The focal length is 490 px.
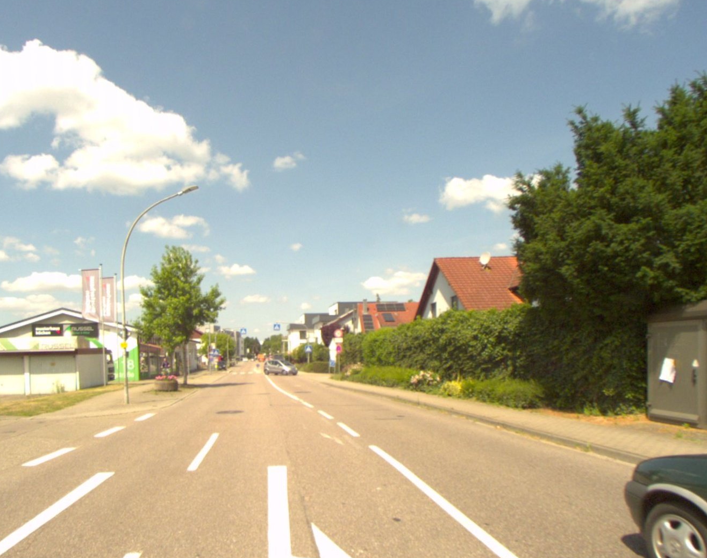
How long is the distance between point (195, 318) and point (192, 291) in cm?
181

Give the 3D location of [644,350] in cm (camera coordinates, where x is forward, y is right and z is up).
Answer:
(1079, 569, -154)

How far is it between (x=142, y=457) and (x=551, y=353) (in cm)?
1015

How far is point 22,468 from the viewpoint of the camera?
7.06m

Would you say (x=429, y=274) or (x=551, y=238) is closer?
(x=551, y=238)

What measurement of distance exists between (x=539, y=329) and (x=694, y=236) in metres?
4.75

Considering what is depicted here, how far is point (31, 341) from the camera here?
96.3 ft

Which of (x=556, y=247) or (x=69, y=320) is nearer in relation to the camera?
(x=556, y=247)

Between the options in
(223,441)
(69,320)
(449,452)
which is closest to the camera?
(449,452)

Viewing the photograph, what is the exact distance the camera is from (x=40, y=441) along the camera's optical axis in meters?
9.73

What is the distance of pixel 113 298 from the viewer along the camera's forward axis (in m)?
29.7

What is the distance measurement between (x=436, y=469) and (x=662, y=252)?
5.98m

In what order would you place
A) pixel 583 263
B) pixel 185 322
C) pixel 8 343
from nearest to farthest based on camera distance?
pixel 583 263 < pixel 185 322 < pixel 8 343

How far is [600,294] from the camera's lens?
10461mm

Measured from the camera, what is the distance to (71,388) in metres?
23.9

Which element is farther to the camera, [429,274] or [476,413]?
[429,274]

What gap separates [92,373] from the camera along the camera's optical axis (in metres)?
26.0

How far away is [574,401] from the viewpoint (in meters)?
12.5

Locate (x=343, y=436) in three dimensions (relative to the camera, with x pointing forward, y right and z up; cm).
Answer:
(1005, -24, -332)

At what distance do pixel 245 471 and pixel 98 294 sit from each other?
23.9 meters

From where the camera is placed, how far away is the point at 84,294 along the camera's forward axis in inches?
1047

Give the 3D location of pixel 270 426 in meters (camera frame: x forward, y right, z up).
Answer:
(11.42, -2.06, -3.60)

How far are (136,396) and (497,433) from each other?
1610 cm
